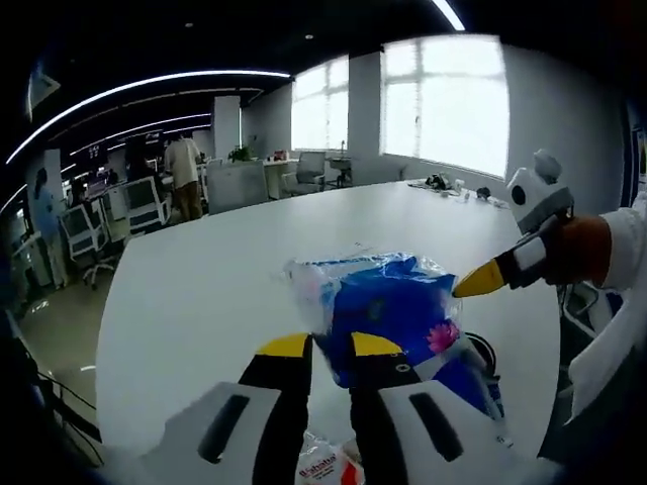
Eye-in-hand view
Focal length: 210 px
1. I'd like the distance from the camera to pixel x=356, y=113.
~2.81 meters.
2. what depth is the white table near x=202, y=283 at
~0.41 meters.
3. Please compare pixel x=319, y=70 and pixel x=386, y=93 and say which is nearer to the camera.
Pixel x=386, y=93.
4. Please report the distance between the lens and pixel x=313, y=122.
~3.64 meters.
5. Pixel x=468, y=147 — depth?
~1.86 meters.
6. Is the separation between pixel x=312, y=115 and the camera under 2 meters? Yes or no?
No.
